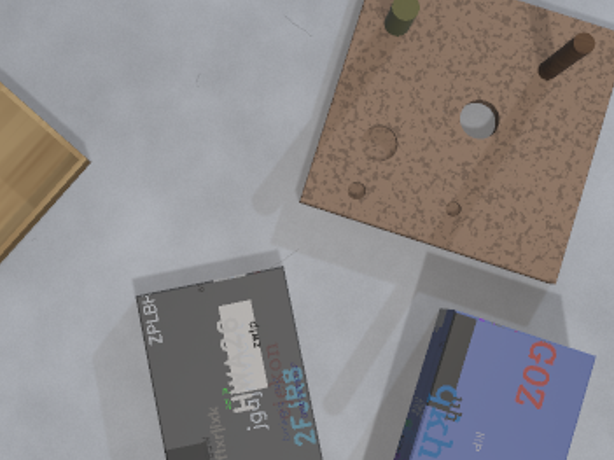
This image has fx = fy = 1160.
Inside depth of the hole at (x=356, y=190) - 0.4 cm
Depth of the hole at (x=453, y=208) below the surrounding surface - 0.3 cm
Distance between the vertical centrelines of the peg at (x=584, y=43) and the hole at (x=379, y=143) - 7.5 cm
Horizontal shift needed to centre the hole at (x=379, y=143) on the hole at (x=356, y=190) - 2.1 cm
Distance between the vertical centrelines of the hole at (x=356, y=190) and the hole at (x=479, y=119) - 5.8 cm
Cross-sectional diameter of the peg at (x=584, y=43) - 0.8 cm
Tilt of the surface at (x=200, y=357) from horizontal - 0°
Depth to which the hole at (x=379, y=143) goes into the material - 0.3 cm
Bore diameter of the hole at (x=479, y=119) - 1.6 cm
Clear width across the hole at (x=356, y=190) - 0.7 cm
